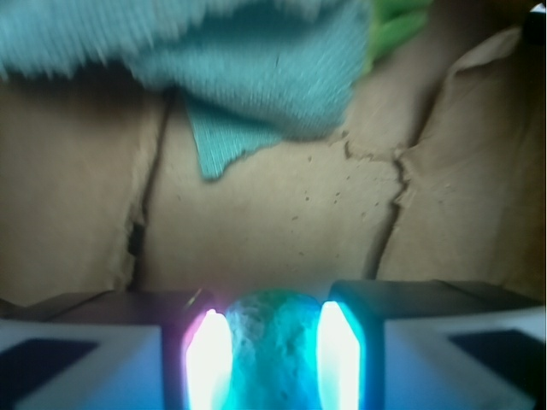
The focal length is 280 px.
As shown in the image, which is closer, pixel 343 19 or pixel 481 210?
pixel 343 19

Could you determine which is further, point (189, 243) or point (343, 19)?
point (189, 243)

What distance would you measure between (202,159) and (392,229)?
0.087 meters

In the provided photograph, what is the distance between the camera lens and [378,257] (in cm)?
12.2

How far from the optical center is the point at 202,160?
0.112m

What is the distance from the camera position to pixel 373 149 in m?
0.120

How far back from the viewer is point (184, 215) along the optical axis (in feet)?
0.382

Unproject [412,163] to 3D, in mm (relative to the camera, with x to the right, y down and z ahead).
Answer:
(65, -19, 119)

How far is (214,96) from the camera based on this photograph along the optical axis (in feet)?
0.283

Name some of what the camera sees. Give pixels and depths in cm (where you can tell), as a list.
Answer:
- cloth [257, 69]: 7.8 cm
- brown paper floor [282, 222]: 12.0 cm
- green ball [275, 354]

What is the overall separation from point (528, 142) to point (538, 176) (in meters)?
0.016

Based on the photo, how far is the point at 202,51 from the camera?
7.3cm

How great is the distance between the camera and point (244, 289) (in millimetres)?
118

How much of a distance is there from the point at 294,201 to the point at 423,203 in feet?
0.191

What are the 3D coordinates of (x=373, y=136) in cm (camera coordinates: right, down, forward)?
(4.9, -3.1, 12.0)

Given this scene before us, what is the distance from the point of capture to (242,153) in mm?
117

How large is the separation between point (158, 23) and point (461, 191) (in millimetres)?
135
